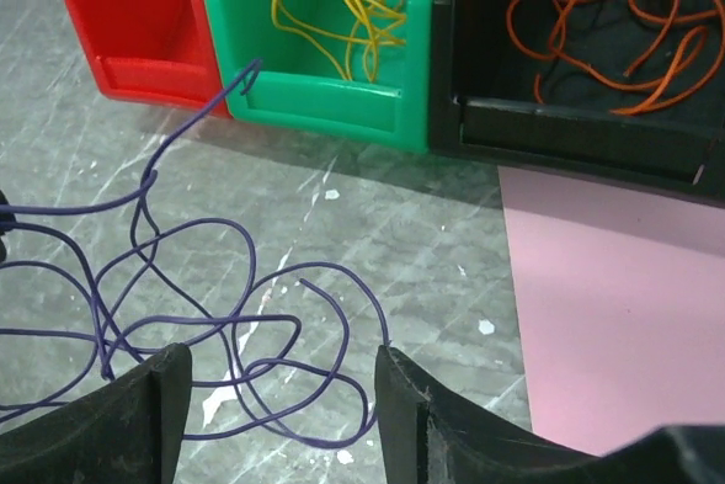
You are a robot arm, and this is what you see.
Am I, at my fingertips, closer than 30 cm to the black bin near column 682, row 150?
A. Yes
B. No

A

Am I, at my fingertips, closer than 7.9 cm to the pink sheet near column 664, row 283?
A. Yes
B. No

B

